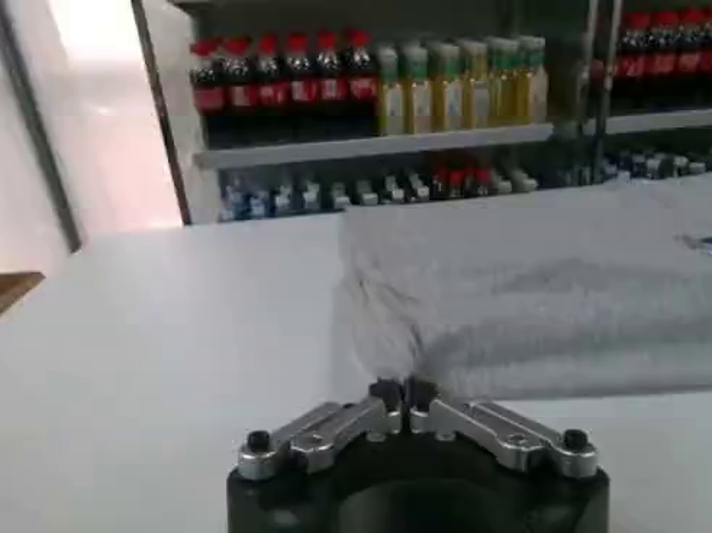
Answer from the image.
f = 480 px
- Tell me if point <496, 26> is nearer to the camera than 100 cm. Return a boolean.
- False
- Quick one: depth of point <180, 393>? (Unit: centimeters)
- 23.9 cm
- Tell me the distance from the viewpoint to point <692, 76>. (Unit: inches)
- 47.2 in
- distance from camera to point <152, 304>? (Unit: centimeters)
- 32.6 cm
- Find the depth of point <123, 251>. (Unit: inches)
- 16.5 in
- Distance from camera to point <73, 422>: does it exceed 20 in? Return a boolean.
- False
